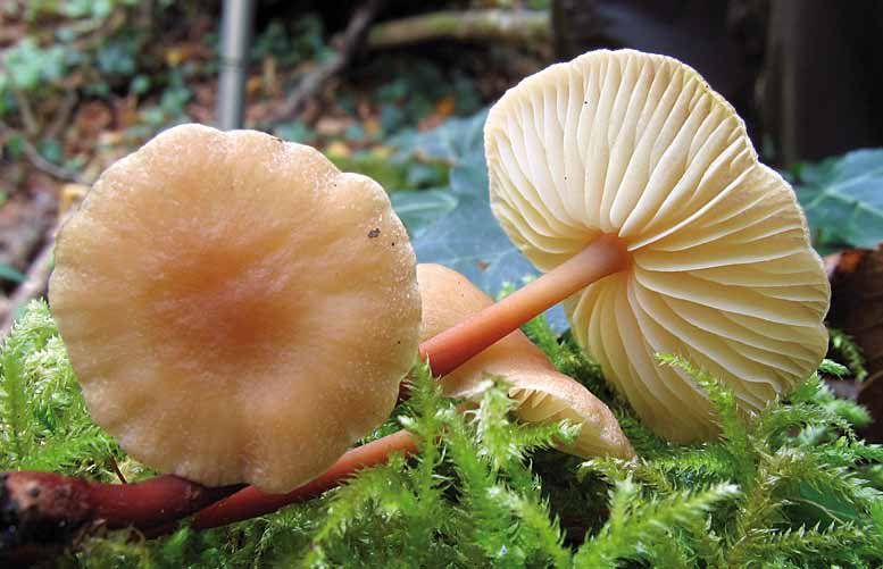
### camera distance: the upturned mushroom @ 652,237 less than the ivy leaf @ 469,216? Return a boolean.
True

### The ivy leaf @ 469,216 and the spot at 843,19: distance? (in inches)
3.9 in

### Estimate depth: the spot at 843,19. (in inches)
7.5 in

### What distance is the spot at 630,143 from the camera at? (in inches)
3.6 in

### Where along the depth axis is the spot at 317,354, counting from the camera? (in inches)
3.2 in

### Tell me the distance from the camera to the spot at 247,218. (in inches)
3.2 in

